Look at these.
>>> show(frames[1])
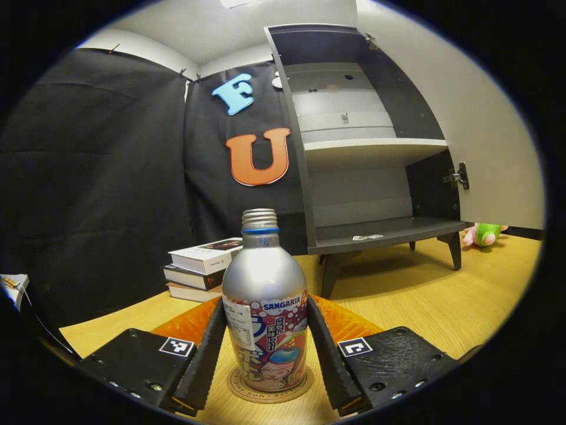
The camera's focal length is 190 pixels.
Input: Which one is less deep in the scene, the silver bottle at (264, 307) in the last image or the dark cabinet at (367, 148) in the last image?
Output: The silver bottle is closer.
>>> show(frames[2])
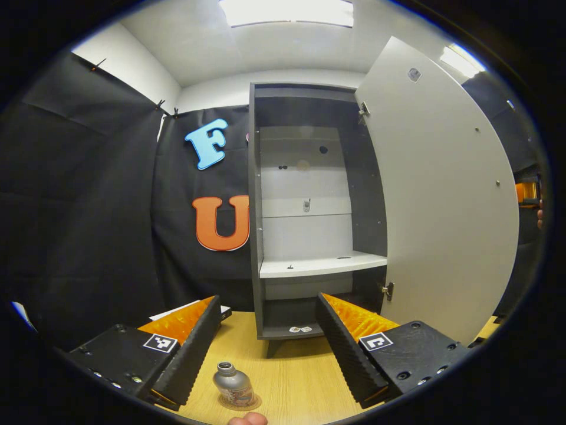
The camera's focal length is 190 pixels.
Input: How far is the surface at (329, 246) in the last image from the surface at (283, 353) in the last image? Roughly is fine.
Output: I'd say 46 cm.
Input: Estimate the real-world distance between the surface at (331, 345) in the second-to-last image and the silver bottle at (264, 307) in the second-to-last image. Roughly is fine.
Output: Around 5 cm, point to point.
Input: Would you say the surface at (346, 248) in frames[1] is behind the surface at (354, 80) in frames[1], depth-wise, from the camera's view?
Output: nope
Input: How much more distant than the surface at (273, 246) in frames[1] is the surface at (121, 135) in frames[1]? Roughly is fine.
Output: 43 cm farther.
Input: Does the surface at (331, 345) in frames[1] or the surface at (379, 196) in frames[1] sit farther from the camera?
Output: The surface at (379, 196) in frames[1] lies farther out.
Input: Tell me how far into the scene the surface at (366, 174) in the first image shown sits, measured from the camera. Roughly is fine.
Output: 53 cm from the camera.
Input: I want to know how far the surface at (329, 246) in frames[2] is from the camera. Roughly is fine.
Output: Estimated at 69 cm.
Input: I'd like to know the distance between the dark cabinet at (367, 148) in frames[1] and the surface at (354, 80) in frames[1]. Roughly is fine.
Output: Somewhere around 54 cm.
